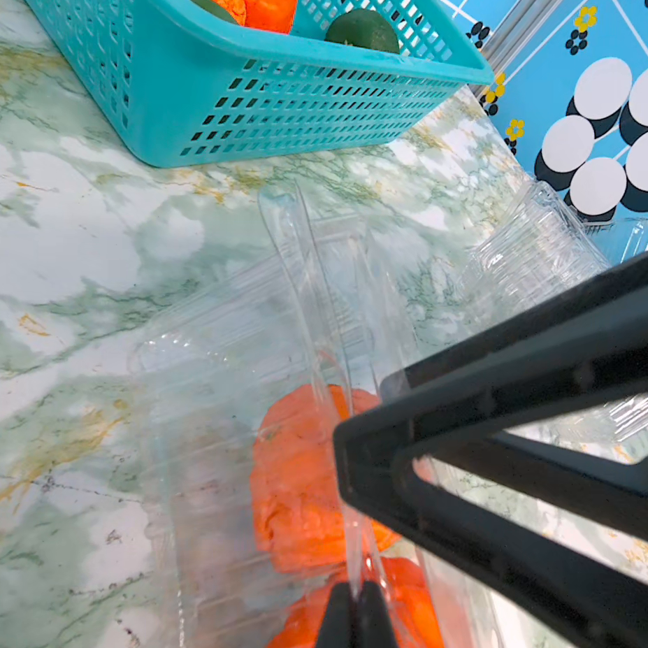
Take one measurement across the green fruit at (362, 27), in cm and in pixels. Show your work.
Physical span ≈ 5.8 cm
Edge pixels: (332, 22), (395, 34)
Span in the image = √((395 − 332)² + (34 − 22)²) = 64 px
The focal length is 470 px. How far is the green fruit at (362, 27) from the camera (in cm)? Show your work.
Depth = focal length × physical span / span in the image = 470 × 5.8 / 64 = 42.6 cm
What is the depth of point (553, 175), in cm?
76.5
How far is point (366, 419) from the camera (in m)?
0.089
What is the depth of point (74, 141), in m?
0.252
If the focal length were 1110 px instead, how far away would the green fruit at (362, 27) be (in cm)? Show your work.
Depth = focal length × physical span / span in the image = 1110 × 5.8 / 64 = 100.6 cm
